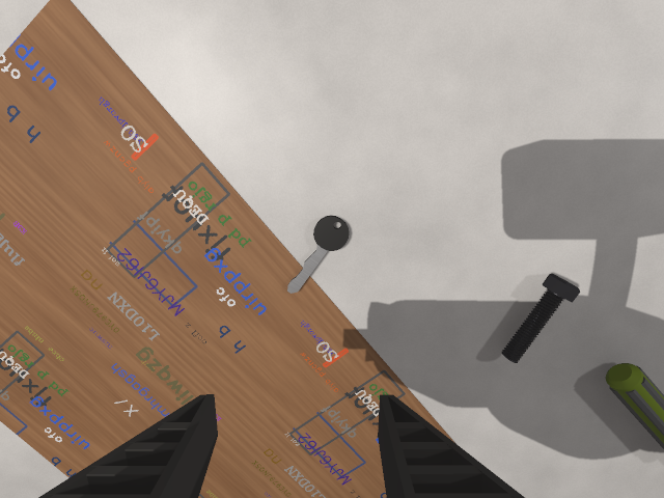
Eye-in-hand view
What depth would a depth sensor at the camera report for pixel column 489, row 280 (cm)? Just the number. 20.8
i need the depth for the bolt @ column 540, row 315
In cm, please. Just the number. 20.1
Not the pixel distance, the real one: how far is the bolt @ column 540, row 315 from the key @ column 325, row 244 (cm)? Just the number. 12.0
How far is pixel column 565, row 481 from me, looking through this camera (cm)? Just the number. 24.4
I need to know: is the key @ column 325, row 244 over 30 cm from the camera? no
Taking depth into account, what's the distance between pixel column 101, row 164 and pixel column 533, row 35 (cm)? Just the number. 22.1
